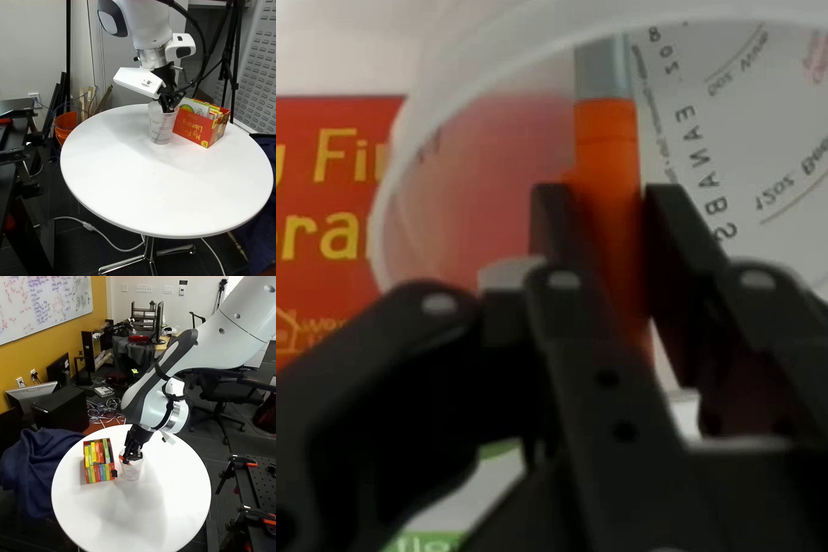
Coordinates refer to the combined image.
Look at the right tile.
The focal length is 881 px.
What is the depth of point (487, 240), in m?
0.178
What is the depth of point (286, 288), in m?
0.211
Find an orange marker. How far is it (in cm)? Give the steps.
Pixel: (606, 138)
Endpoints: (577, 195), (641, 191)
Size in pixels = √((641 − 577)² + (195 − 191)²) = 64 px
True size ≈ 1.2 cm
Depth = focal length × true size / size in pixels = 881 × 1.2 / 64 = 16.5 cm
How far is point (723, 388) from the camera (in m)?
0.123
